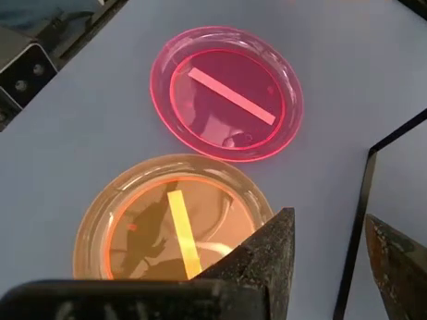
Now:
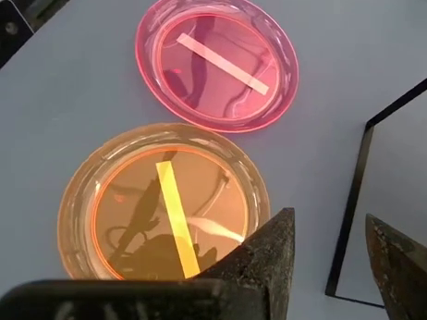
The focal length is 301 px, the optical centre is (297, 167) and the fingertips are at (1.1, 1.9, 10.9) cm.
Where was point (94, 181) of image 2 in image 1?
[108, 213]
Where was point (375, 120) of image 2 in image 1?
[378, 146]
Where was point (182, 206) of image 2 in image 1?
[192, 233]
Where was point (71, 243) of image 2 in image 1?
[85, 272]
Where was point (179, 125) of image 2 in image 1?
[191, 156]
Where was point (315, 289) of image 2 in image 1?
[324, 317]
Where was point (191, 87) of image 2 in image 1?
[202, 119]
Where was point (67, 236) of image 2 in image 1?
[82, 266]
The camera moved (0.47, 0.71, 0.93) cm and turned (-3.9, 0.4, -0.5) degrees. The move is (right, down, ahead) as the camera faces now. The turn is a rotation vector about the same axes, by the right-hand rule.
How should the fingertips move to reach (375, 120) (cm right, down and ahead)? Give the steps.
Same point in image 1: (378, 146)
Lens distortion: small
Without the rotation = (378, 146) rotated by (3.9, -0.4, 0.5) degrees = (377, 126)
Disparity in y = 126 - 120 = 6 px, too small to triangulate
Estimated depth ≈ 34.7 cm
Right of the camera = (x - centre x) × depth / focal length = (375 - 297) × 34.7 / 301 = 9.0 cm
Down from the camera = (y - centre y) × depth / focal length = (120 - 167) × 34.7 / 301 = -5.4 cm
Offset = (right, down, depth) - fingertips = (9.0, -5.4, 34.7) - (1.1, 1.9, 10.9) = (7.9, -7.3, 23.8) cm
Would the fingertips close on that exact spot? no
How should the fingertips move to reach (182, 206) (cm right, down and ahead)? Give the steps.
Same point in image 1: (192, 233)
Lens distortion: small
Without the rotation = (192, 233) rotated by (3.9, -0.4, 0.5) degrees = (190, 211)
Disparity in x = 190 - 182 = 8 px, too small to triangulate
Estimated depth ≈ 25.3 cm
Right of the camera = (x - centre x) × depth / focal length = (182 - 297) × 25.3 / 301 = -9.7 cm
Down from the camera = (y - centre y) × depth / focal length = (206 - 167) × 25.3 / 301 = 3.3 cm
Offset = (right, down, depth) - fingertips = (-9.7, 3.3, 25.3) - (1.1, 1.9, 10.9) = (-10.8, 1.4, 14.4) cm
Would the fingertips close on that exact spot? no
